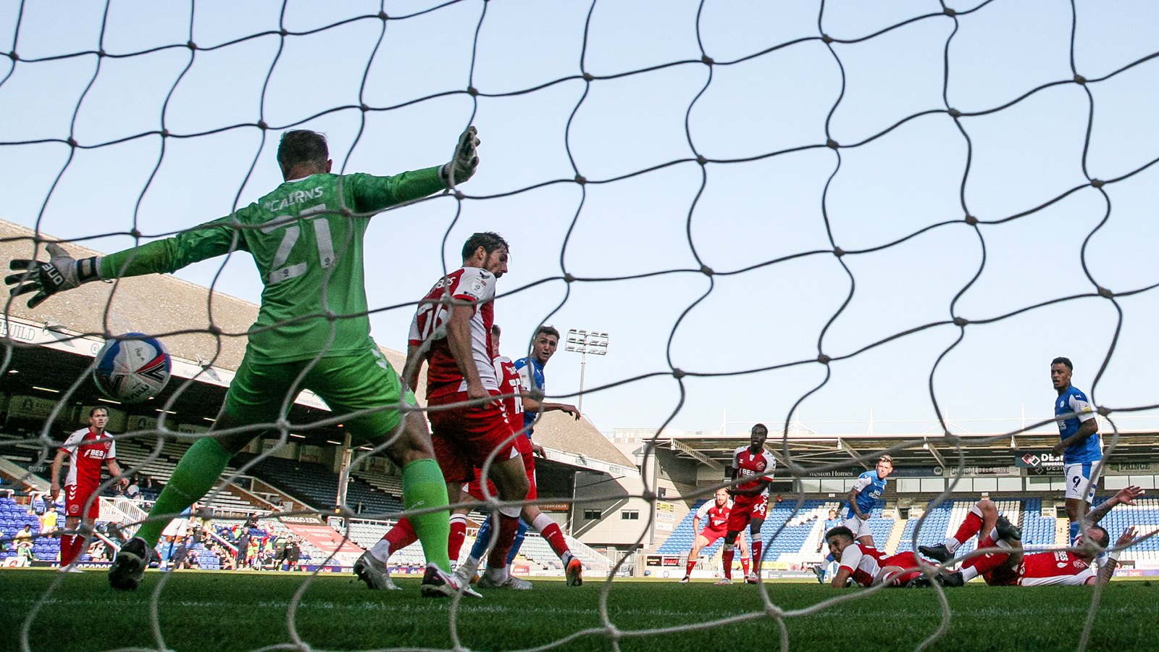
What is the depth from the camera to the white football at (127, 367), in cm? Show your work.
Opposite edges: (94, 370), (171, 369)
Real span across the line of sight ≈ 30.1 cm
Span in the image = sqrt((171 - 94)^2 + (370 - 369)^2) = 77 px
Focal length ≈ 980 px
Distance = focal length * real span / span in the image = 980 * 30.1 / 77 = 383.1 cm
